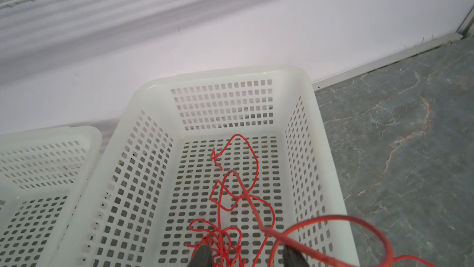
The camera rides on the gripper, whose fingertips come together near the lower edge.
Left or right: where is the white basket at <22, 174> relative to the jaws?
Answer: For the white basket at <22, 174>, it's left.
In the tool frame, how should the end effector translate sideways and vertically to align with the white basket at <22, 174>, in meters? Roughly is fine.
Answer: Go 0.36 m to the left and 0.10 m down.
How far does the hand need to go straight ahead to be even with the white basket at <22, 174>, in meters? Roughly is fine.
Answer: The white basket at <22, 174>: 0.22 m.
